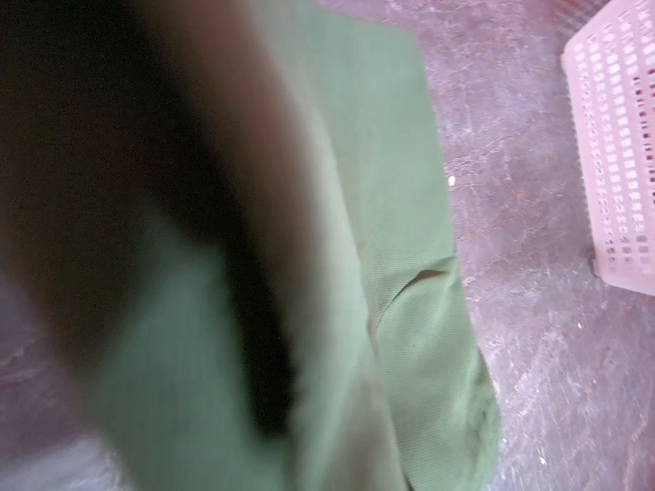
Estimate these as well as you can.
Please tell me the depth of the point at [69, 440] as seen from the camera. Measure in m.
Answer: About 0.107 m.
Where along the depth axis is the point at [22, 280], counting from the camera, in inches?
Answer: About 4.0 in.
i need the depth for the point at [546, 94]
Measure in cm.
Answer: About 29.9 cm.
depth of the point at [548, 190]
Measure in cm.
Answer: About 28.4 cm.
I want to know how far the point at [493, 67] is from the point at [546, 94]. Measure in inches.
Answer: About 3.9 in.
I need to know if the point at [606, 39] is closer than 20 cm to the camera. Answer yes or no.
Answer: No.
